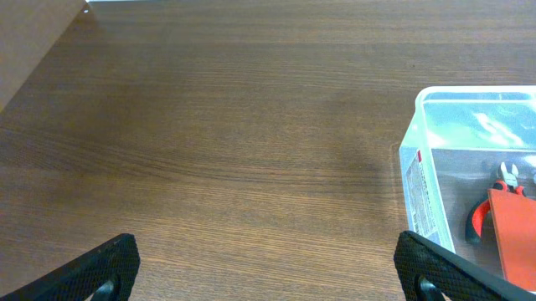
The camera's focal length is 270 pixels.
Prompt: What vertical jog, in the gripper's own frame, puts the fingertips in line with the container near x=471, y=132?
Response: It's 46 mm down.

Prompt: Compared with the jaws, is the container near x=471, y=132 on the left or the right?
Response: Right!

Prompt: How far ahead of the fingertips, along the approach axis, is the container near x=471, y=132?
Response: I'd say 219 mm.

